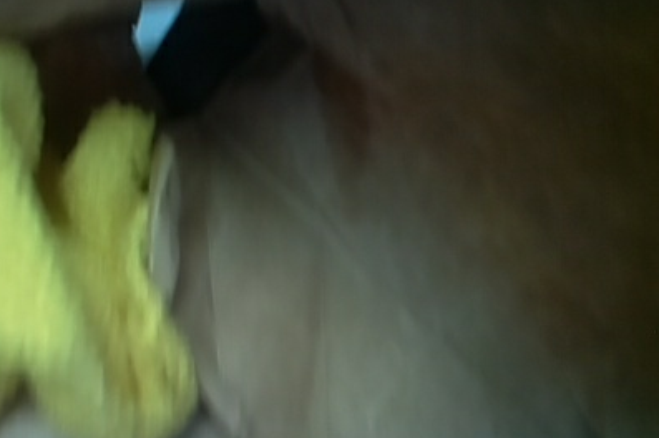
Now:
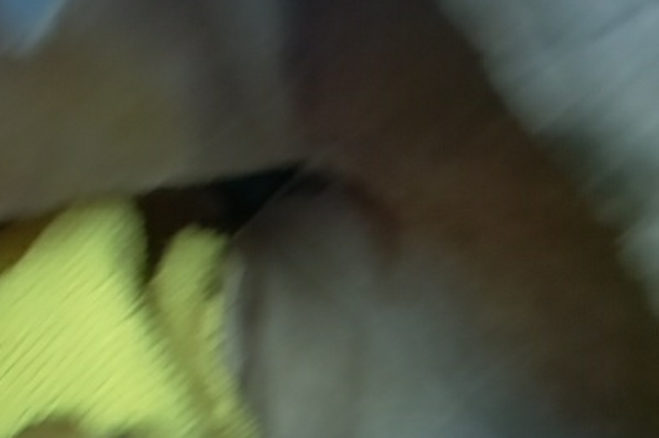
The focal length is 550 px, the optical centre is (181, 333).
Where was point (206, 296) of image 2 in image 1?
[129, 193]
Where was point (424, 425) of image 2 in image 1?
[394, 364]
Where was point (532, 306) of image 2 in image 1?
[519, 217]
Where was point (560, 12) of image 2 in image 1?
out of view
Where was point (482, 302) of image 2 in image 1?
[460, 217]
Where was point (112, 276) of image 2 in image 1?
out of view
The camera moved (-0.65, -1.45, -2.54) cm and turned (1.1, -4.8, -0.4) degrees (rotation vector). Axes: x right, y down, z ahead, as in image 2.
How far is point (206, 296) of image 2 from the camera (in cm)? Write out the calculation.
Match in image 1: (129, 193)
Lens distortion: small
Without the rotation = (129, 193) rotated by (-1.1, 4.8, 0.4) degrees = (176, 205)
Disparity in y = 205 - 296 = -91 px
Pixels from centre = 205 - 333 = -128 px
Depth = (focal length * move down - pixels from centre * move ahead) / disparity = (550 * (-1.45) - (-128) * (-2.54)) / (-91) = (-797.5 - 325.12) / (-91) = -1122.62 / (-91) = 12.3 cm
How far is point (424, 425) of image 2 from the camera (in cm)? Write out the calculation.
Match in image 1: (394, 364)
Lens distortion: small
Without the rotation = (394, 364) rotated by (-1.1, 4.8, 0.4) degrees = (449, 378)
Disparity in y = 378 - 425 = -47 px
Pixels from centre = 378 - 333 = 45 px
Depth = (focal length * move down - pixels from centre * move ahead) / disparity = (550 * (-1.45) - 45 * (-2.54)) / (-47) = (-797.5 - (-114.3)) / (-47) = -683.2 / (-47) = 14.5 cm
